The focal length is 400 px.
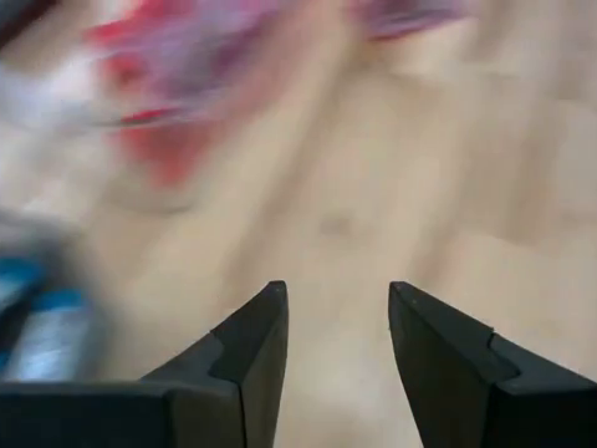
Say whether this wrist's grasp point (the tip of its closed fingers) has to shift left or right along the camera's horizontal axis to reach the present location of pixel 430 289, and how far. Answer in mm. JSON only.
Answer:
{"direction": "right", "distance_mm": 74}

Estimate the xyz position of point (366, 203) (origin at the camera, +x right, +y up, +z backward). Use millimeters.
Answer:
(47, 14, -279)

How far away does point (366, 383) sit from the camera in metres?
0.23

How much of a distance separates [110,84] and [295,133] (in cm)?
14.1

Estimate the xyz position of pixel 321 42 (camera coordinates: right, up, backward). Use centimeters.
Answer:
(1.9, 15.2, -34.0)

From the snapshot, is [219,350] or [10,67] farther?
[10,67]

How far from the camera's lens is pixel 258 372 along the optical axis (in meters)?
0.07

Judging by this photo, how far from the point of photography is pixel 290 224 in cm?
26.7

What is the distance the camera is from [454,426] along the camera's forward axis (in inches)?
2.73

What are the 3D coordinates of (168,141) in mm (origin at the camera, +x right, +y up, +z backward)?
(-88, 56, -275)

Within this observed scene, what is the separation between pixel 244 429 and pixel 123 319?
19.6cm

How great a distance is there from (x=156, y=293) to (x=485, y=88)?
0.30 metres

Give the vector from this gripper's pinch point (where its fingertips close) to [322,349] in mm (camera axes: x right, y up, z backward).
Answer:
(3, -53, -127)

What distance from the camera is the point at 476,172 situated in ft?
0.98

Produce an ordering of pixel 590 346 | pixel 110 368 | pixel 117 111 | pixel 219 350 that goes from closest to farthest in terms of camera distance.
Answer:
1. pixel 219 350
2. pixel 110 368
3. pixel 590 346
4. pixel 117 111

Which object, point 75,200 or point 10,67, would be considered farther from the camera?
point 10,67

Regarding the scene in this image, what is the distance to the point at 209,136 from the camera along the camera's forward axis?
0.29 meters

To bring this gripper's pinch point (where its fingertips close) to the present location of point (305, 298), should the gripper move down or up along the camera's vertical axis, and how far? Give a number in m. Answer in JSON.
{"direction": "down", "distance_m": 0.025}

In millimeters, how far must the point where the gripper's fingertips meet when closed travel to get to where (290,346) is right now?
137

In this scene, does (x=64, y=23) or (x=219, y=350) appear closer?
(x=219, y=350)

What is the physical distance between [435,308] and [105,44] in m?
0.31

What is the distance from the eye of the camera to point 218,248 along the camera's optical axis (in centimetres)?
25.5

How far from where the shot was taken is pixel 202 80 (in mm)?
297

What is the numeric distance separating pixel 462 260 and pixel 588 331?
9.2 centimetres

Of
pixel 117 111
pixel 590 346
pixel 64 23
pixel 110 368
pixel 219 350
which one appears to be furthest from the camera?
pixel 64 23

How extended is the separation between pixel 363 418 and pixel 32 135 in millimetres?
281

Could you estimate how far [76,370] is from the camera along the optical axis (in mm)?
203
